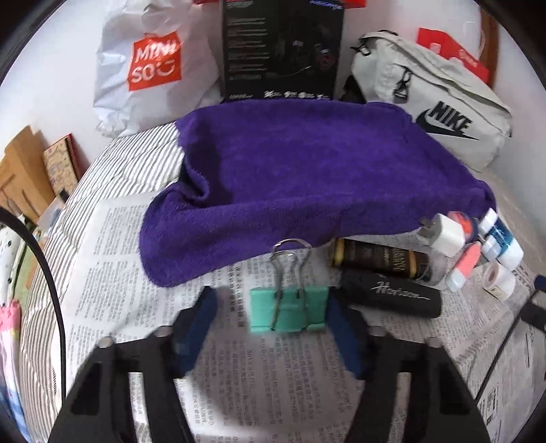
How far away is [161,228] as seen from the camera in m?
0.111

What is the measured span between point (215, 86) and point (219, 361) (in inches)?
15.75

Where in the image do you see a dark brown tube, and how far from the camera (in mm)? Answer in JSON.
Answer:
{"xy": [379, 257], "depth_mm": 127}

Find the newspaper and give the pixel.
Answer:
[136, 238]

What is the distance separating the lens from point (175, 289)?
124mm

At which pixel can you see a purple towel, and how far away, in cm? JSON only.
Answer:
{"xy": [300, 177], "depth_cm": 18.4}

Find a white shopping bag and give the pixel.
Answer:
(149, 68)

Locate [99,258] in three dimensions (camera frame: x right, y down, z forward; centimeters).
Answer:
(-14.2, 1.8, 13.2)

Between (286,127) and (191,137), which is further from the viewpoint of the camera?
(286,127)

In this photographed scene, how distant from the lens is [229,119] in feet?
0.768

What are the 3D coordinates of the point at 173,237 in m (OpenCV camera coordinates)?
(-0.055, 0.000, 0.112)

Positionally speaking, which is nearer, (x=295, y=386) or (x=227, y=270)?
(x=295, y=386)

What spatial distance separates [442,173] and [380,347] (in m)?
0.278

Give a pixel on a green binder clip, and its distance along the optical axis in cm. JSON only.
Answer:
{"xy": [288, 312], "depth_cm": 10.5}

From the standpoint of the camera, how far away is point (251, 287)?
12.7cm

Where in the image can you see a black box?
[281,51]

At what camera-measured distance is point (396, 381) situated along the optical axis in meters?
0.045

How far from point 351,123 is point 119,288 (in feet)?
1.127

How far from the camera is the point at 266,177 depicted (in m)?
0.184

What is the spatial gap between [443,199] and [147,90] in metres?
0.390

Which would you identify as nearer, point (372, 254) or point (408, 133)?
point (372, 254)

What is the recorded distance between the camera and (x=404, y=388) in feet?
0.260

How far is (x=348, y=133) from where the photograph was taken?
0.252 m
